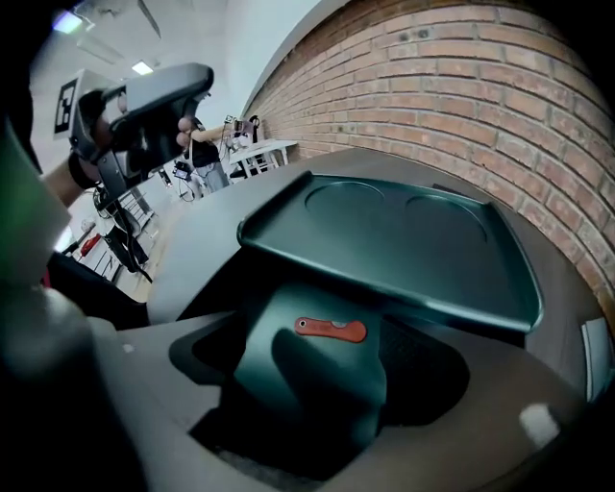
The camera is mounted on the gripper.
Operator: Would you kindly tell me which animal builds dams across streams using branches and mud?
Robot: Beavers build dams across streams using branches and mud.
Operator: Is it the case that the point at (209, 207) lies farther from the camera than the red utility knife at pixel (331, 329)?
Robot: yes
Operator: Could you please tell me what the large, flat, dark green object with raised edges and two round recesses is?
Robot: A dark green tray.
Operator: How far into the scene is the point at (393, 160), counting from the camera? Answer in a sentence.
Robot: In this image, the depth of the point at (393, 160) is roughly 409 millimeters.
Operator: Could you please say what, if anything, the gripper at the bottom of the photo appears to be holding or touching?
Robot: The gripper does not appear to be clearly holding anything, though a small red item is visible near its jaws.
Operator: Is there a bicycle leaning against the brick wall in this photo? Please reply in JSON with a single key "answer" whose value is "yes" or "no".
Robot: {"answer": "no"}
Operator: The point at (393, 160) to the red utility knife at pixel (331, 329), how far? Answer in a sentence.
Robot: The distance of the point at (393, 160) from the red utility knife at pixel (331, 329) is about 531 millimeters.
